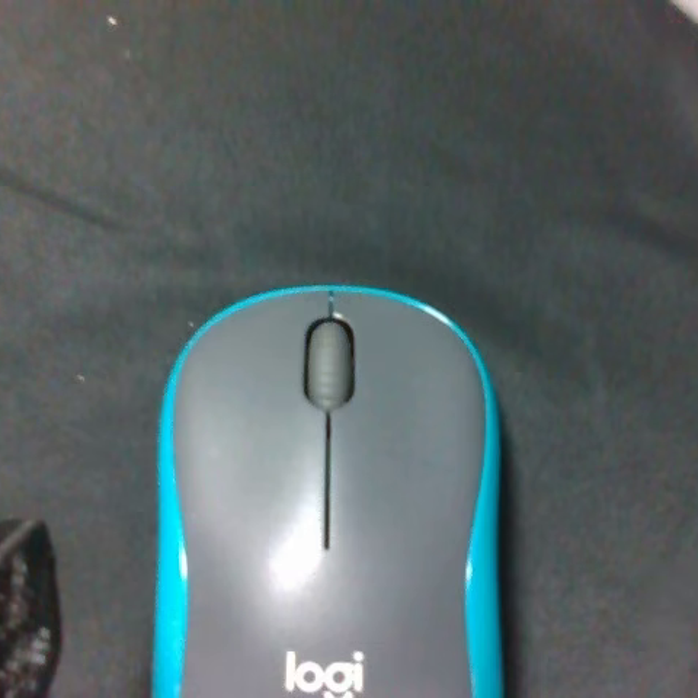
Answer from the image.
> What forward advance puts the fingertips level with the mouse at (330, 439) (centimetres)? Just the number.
2
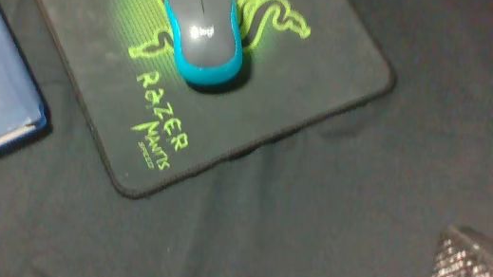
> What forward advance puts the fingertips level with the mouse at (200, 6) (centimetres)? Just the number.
36
